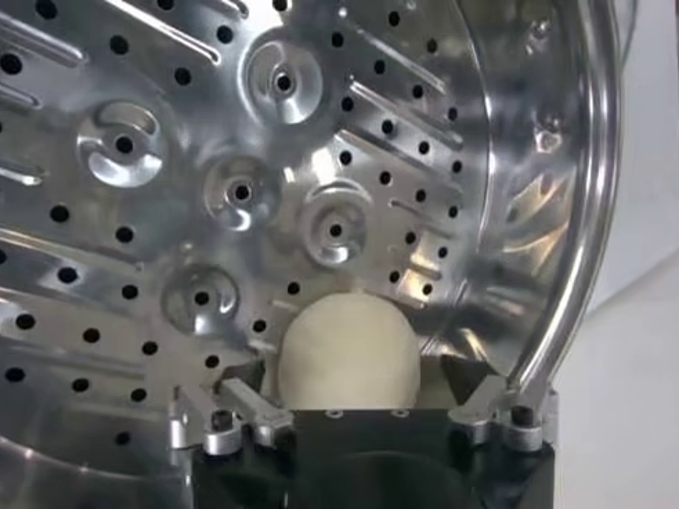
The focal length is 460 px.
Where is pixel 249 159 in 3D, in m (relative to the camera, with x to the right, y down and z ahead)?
(-0.040, -0.042, 0.203)

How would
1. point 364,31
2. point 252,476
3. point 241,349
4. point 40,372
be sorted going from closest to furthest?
point 252,476
point 40,372
point 364,31
point 241,349

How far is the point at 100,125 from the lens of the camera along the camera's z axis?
6.87 inches

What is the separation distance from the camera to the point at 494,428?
0.15m

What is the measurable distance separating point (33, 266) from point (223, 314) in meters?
0.08

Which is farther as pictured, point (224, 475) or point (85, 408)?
point (85, 408)

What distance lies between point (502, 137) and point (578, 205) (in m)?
0.06

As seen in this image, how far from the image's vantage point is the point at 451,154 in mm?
247

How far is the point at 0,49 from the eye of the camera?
0.16 m

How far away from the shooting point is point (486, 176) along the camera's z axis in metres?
0.25

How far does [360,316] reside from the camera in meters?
0.24

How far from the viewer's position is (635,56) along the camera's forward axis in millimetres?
491

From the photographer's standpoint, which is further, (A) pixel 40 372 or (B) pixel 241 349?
(B) pixel 241 349

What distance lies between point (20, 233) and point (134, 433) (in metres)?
0.11

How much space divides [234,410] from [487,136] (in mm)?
187

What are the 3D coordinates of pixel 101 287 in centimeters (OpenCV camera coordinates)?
(-10.0, 1.4, 18.9)

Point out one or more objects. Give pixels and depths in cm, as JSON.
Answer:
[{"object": "perforated tray", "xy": [97, 208], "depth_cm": 18.1}, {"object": "bun", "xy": [346, 356], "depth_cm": 23.1}]

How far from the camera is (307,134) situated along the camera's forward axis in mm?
212
